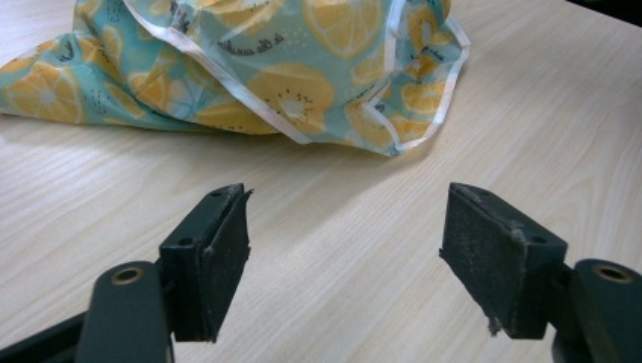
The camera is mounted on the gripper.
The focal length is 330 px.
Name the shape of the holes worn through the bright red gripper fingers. The gripper fingers are black, not red, and no worn-through holes are visible.
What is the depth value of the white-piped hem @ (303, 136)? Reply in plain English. As far as I can tell, the white-piped hem @ (303, 136) is 185 millimeters from the camera.
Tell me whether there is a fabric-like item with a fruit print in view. Yes, there is.
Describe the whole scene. Two black gripper fingers with worn, ragged inner pads reach in from the lower left and lower right over a pale wood-grain surface. Beyond them lies a crumpled teal item printed with yellow citrus slices and edged in white. A dark object shows at the top right corner.
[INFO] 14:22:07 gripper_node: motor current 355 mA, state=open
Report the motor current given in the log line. 355 mA
